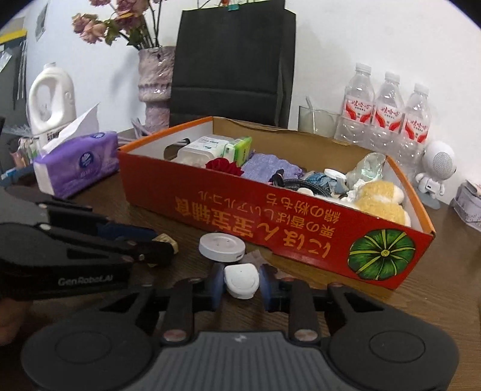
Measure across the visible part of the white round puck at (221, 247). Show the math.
Physical size ≈ 4.0 cm
Endpoints: (199, 243), (245, 252)
Size in pixels = sqrt((245 - 199)^2 + (252 - 243)^2) = 47 px
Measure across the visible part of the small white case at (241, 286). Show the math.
Physical size ≈ 2.7 cm
Endpoints: (240, 264), (243, 300)
Size in pixels = sqrt((243 - 240)^2 + (300 - 264)^2) = 36 px
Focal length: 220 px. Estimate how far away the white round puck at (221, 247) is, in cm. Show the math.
Depth = focal length * physical size / size in pixels = 220 * 4.0 / 47 = 18.7 cm
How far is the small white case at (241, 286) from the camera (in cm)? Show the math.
Depth = focal length * physical size / size in pixels = 220 * 2.7 / 36 = 16.5 cm
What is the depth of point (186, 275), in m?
0.178
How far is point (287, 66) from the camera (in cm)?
35.4
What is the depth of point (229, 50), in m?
0.343
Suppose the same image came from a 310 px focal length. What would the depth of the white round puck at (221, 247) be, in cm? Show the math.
Depth = focal length * physical size / size in pixels = 310 * 4.0 / 47 = 26.4 cm
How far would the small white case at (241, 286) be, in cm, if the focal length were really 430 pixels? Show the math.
Depth = focal length * physical size / size in pixels = 430 * 2.7 / 36 = 32.2 cm
